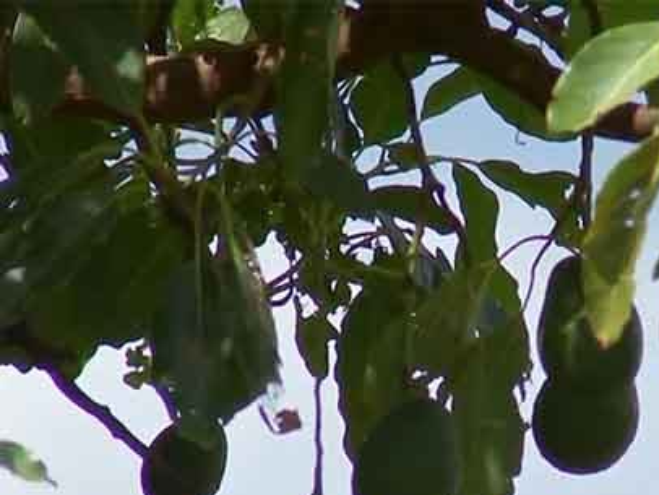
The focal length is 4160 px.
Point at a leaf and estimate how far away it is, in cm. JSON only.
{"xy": [624, 229], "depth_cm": 253.0}
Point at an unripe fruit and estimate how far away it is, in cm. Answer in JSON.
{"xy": [408, 469], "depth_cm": 303.9}
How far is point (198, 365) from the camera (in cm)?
302.9
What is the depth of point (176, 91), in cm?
319.1
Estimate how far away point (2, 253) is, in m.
3.12
